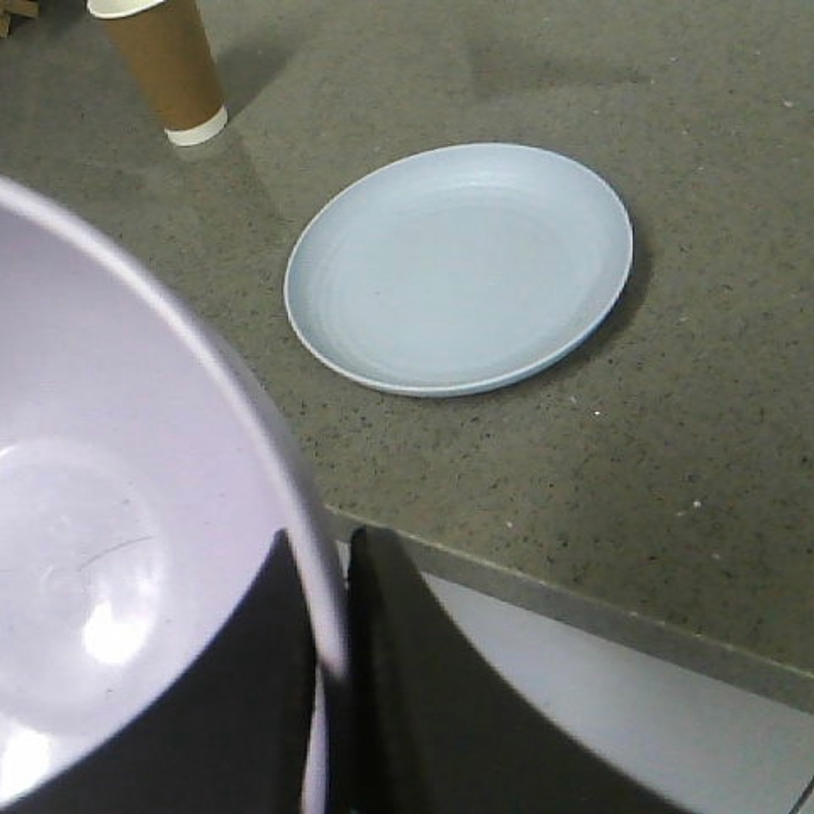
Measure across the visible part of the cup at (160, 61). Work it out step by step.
True span: about 6.6 cm
Opposite edges: (136, 77), (205, 34)
Span in pixels = sqrt((205 - 136)^2 + (77 - 34)^2) = 81 px
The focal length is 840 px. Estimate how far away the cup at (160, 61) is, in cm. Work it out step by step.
Depth = focal length * true span / span in pixels = 840 * 6.6 / 81 = 68.4 cm
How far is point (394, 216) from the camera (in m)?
0.592
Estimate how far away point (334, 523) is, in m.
0.472
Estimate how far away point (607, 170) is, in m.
0.583
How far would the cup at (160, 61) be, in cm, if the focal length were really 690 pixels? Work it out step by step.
Depth = focal length * true span / span in pixels = 690 * 6.6 / 81 = 56.2 cm
